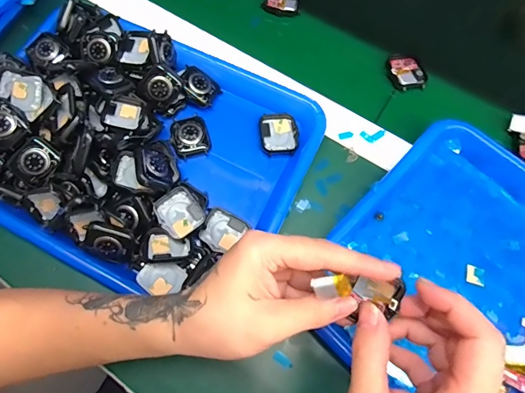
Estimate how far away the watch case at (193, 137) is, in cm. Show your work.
Edge pixels: (184, 118), (194, 156)
True span ≈ 4.0 cm
Apparent span = √((194 − 184)² + (156 − 118)²) = 39 px
Focal length ≈ 380 px
Distance = focal length × true span / apparent span = 380 × 4.0 / 39 = 39.0 cm
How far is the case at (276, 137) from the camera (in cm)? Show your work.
Edge pixels: (278, 114), (278, 154)
True span ≈ 4.2 cm
Apparent span = 154 − 114 = 40 px
Distance = focal length × true span / apparent span = 380 × 4.2 / 40 = 39.9 cm
